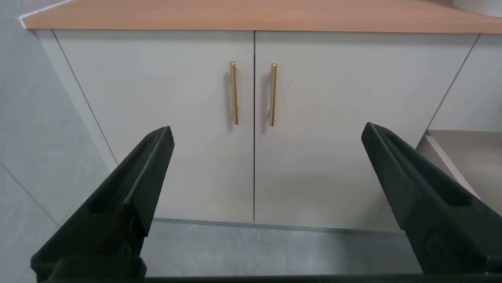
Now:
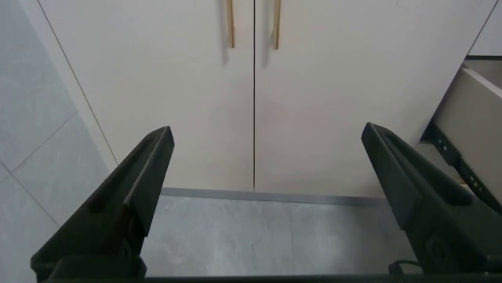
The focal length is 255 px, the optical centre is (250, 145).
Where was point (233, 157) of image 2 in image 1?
[236, 197]
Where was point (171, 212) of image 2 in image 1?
[181, 239]
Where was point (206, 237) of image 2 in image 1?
[212, 263]
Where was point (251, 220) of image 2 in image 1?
[251, 246]
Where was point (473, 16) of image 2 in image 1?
[429, 104]
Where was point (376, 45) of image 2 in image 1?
[354, 121]
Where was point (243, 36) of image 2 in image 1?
[245, 113]
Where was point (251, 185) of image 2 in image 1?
[251, 216]
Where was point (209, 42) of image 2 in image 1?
[217, 117]
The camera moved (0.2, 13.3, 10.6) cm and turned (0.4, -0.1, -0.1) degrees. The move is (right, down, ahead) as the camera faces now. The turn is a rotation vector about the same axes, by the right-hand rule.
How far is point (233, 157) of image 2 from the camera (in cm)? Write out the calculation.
In image 1: (236, 197)
Lens distortion: small
Without the rotation = (236, 197) rotated by (-0.4, 0.1, 0.1) degrees = (236, 199)
Parallax in y = 199 - 157 = 42 px
Pixels from centre = 199 - 145 = 54 px
Depth = (focal length * move down - pixels from centre * move ahead) / parallax = (255 * 13.3 - 54 * 10.6) / 42 = (3391.5 - 572.4) / 42 = 2819.1 / 42 = 67.1 cm
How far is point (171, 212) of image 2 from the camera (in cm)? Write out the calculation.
In image 1: (181, 239)
Lens distortion: small
Without the rotation = (181, 239) rotated by (-0.4, 0.1, 0.1) degrees = (181, 241)
Parallax in y = 241 - 212 = 29 px
Pixels from centre = 241 - 145 = 96 px
Depth = (focal length * move down - pixels from centre * move ahead) / parallax = (255 * 13.3 - 96 * 10.6) / 29 = (3391.5 - 1017.6) / 29 = 2373.9 / 29 = 81.9 cm
